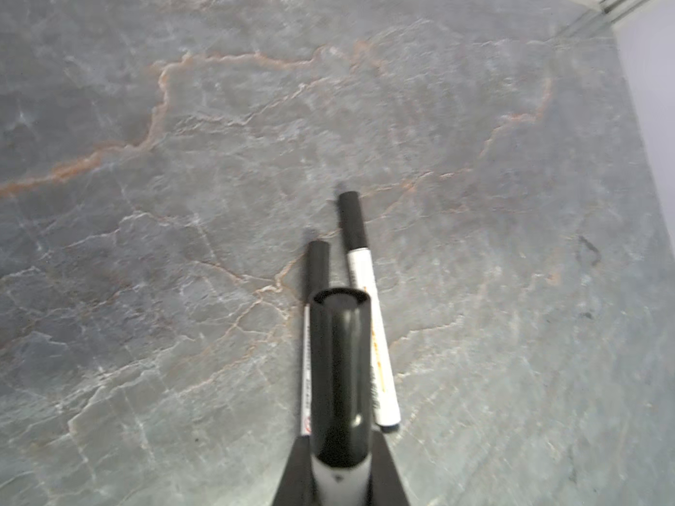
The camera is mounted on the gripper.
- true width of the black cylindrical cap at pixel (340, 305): 12 mm
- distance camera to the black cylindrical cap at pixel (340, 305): 64 mm
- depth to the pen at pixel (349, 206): 202 mm
